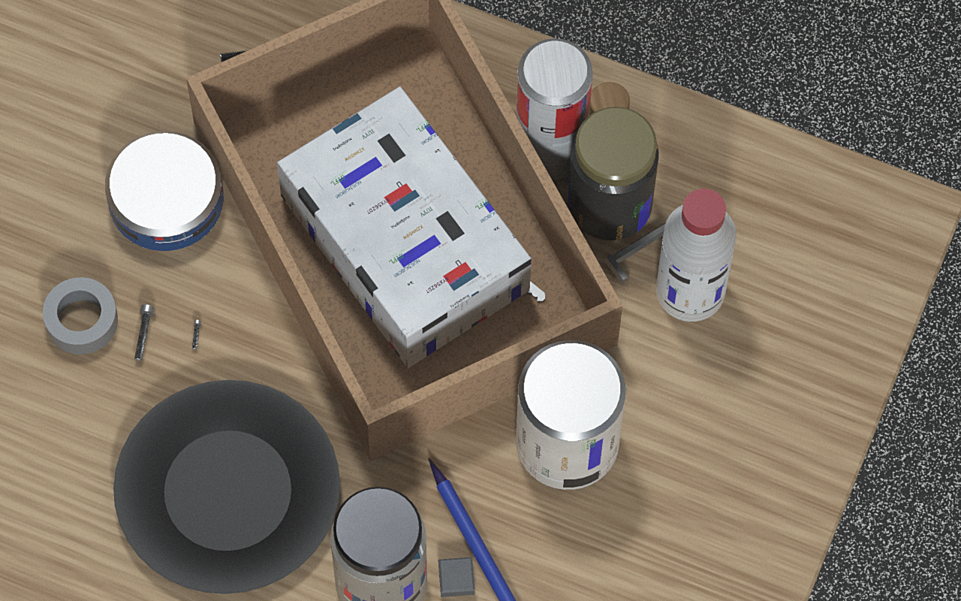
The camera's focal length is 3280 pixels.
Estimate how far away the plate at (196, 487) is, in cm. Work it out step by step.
Real span ≈ 16.0 cm
Endpoints: (113, 487), (339, 487)
Span in the image = 339 - 113 = 226 px
Depth = focal length · real span / span in the image = 3280 · 16.0 / 226 = 232.2 cm
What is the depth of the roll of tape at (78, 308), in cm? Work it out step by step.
Real span ≈ 5.6 cm
Endpoints: (71, 279), (89, 353)
Span in the image = √((89 - 71)² + (353 - 279)²) = 76 px
Depth = focal length · real span / span in the image = 3280 · 5.6 / 76 = 241.7 cm
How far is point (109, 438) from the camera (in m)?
2.352
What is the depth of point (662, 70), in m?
3.265
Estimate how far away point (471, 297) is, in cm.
232.6
